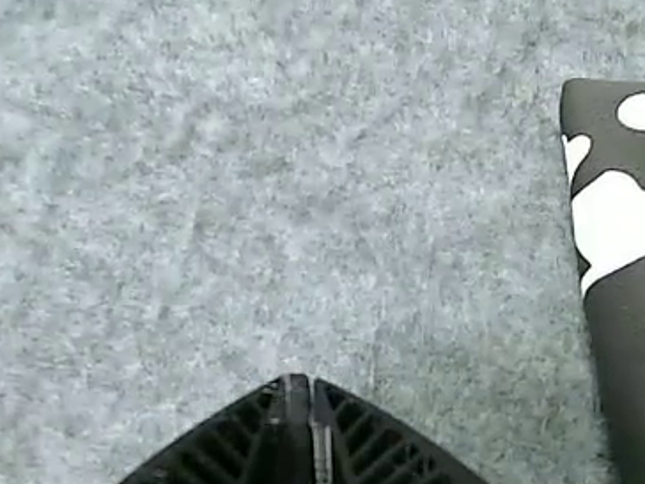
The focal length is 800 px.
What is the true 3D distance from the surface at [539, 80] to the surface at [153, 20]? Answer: 3.8 in
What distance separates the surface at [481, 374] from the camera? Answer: 7.1 in
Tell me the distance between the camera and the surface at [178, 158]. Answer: 7.6 in
